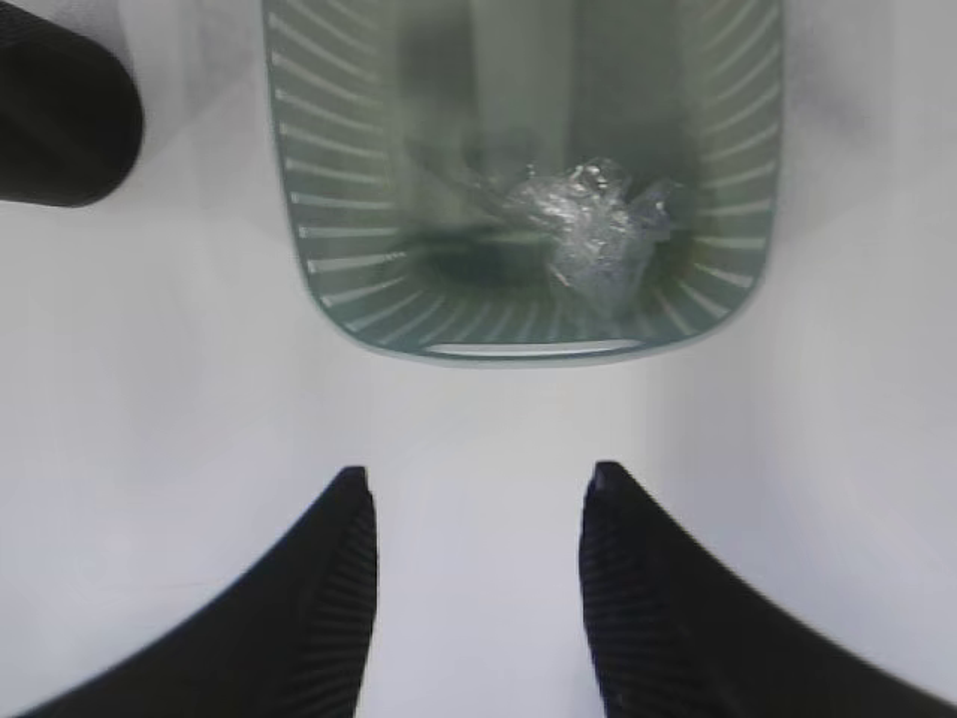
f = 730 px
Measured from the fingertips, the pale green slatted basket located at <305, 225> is 149 millimetres away.
